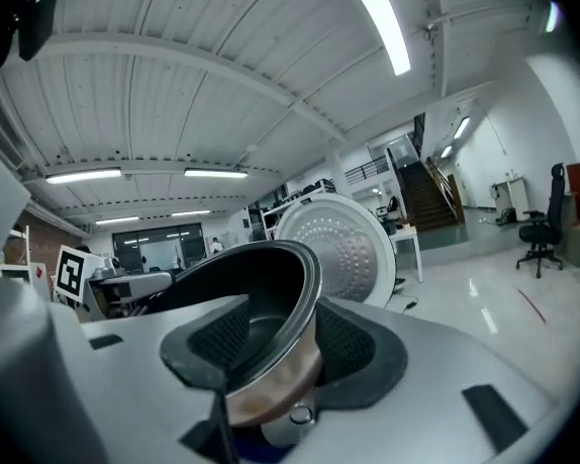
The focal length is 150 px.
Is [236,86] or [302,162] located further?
[302,162]

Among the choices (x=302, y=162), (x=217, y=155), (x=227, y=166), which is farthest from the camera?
(x=302, y=162)

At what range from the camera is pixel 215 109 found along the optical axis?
56.86 inches

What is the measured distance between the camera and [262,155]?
286.1 centimetres

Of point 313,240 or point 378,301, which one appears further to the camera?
point 313,240

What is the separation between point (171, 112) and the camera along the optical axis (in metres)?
1.202

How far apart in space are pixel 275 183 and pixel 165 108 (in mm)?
3167

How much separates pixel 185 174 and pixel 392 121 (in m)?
3.670

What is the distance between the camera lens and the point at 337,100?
1.754 meters

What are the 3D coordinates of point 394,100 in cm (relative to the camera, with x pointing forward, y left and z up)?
(176.3, -179.3, 215.4)

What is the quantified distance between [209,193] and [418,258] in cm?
491.7

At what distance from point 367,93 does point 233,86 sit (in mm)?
1872

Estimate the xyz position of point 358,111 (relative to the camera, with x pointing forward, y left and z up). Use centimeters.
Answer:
(204.6, -118.6, 201.0)

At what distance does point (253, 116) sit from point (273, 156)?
1246 mm

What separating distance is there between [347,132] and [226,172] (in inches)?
96.07

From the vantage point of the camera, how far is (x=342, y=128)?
8.220 feet

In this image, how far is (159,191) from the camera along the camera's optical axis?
112.44 inches

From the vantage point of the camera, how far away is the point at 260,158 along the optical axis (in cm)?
295.2

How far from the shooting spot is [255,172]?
3358 mm

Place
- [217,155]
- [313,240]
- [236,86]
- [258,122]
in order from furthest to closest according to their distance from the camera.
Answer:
[217,155]
[258,122]
[236,86]
[313,240]

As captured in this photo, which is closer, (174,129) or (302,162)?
(174,129)

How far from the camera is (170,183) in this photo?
8.947ft

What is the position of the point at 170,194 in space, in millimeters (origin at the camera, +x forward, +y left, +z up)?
(3219, 3087, 942)
